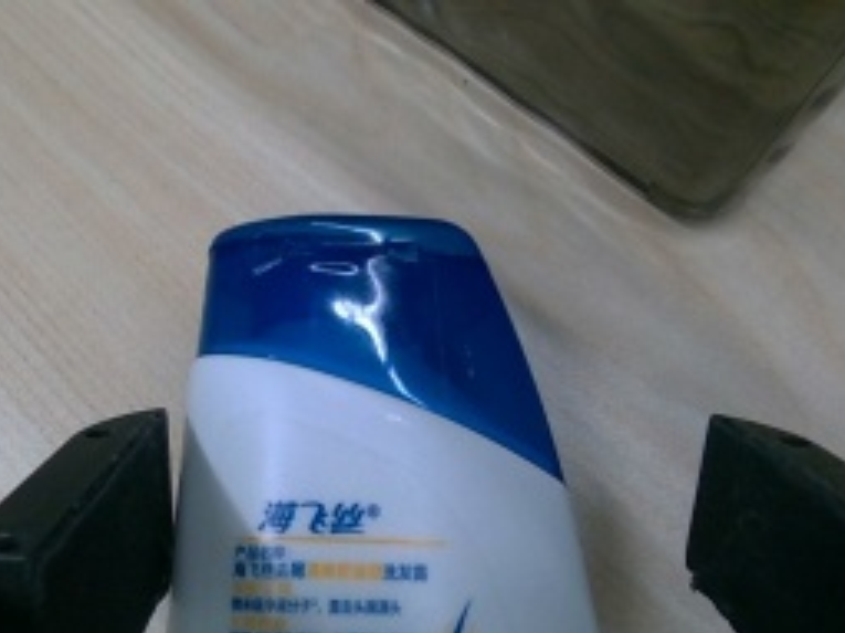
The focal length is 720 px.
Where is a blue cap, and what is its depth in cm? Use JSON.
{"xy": [362, 306], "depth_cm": 9.5}
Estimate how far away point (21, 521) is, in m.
0.064
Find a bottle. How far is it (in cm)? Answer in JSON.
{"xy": [389, 548], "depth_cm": 8.6}
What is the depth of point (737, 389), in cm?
12.4
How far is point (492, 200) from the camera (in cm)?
13.7
